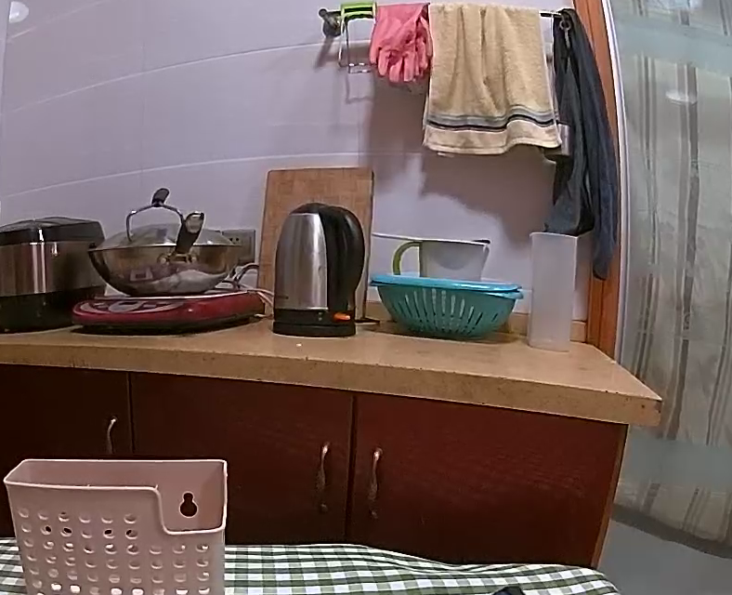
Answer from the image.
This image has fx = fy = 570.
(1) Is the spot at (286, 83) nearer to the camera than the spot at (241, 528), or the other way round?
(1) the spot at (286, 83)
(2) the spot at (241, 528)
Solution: (2)
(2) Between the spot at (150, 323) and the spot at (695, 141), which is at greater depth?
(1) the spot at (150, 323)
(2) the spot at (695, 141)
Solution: (2)
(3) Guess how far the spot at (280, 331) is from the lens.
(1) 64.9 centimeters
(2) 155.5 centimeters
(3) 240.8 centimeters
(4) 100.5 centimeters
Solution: (4)
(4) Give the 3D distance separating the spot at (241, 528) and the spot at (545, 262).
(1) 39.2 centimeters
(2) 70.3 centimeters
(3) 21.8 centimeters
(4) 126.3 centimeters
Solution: (2)
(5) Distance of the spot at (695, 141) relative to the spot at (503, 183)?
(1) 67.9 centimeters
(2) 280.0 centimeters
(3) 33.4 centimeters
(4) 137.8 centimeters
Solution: (1)
